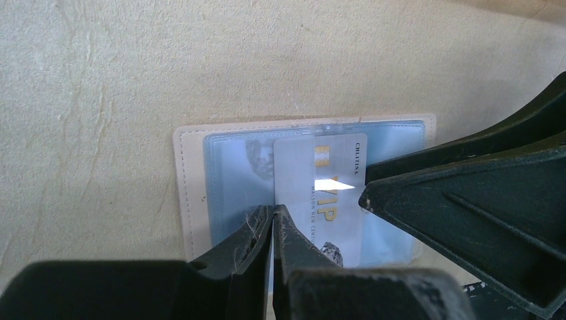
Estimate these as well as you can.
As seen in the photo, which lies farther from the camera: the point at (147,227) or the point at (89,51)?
point at (147,227)
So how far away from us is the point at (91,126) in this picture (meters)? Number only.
0.122
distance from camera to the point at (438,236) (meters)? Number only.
0.129
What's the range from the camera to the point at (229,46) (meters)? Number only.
0.133
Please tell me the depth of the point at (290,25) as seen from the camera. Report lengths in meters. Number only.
0.141
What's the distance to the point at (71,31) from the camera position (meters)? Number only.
0.112
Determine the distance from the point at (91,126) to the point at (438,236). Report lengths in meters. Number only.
0.160
